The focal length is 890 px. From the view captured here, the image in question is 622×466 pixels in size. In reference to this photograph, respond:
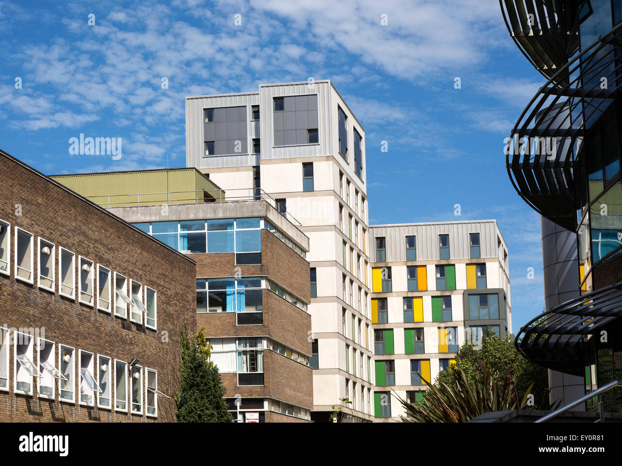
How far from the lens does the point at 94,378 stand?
100ft

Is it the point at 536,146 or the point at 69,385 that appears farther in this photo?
the point at 69,385

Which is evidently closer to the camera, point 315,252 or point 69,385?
point 69,385

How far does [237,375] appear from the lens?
44628 millimetres

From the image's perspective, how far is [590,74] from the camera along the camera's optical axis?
20182 mm

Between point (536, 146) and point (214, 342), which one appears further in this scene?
point (214, 342)

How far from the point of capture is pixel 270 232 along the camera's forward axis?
46127 millimetres

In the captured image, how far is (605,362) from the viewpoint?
65.7 ft

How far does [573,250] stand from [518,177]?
1242 cm

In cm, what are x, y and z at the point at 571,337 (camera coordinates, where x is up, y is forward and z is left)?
(-285, 2413, -710)

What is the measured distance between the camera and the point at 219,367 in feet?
147

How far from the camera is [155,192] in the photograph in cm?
5023

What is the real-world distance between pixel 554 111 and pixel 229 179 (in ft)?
138

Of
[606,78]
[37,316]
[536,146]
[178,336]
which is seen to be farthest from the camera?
[178,336]

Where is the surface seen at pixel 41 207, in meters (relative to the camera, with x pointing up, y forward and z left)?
(0.80, 27.54, 8.37)

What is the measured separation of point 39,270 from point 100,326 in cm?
467

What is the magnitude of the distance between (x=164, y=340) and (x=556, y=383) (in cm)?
1583

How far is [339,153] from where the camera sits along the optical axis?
65.2 meters

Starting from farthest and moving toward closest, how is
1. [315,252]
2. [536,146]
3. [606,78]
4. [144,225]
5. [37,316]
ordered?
[315,252] > [144,225] > [37,316] > [536,146] > [606,78]

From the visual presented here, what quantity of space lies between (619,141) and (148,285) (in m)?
22.1

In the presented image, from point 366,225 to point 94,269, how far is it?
43.8 metres

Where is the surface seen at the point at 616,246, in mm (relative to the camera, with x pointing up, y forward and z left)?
(-274, 18135, -6256)

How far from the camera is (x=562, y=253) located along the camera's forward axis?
34.4 meters
